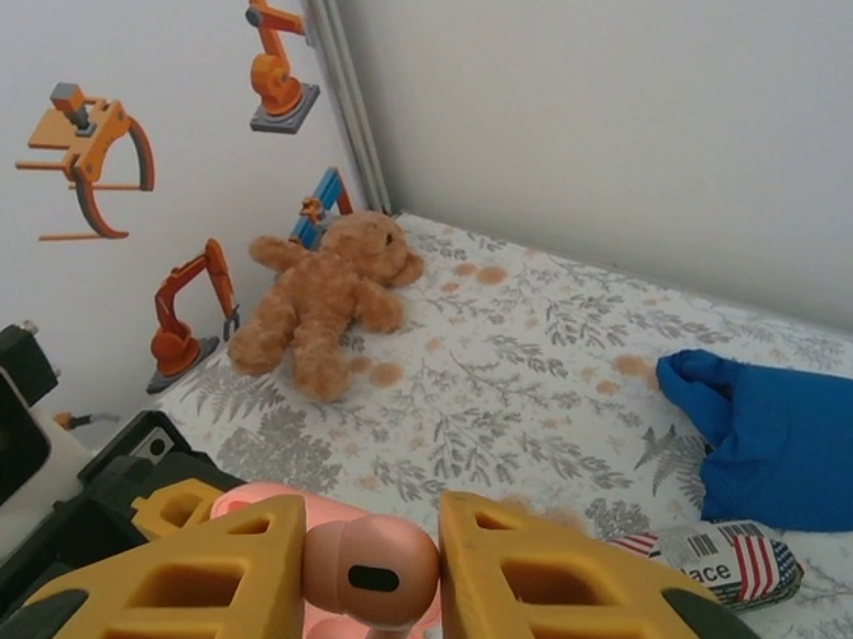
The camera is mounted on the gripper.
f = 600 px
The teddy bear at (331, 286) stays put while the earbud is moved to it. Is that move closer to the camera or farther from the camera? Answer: farther
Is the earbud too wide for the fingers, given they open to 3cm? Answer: no
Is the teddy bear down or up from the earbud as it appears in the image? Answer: up
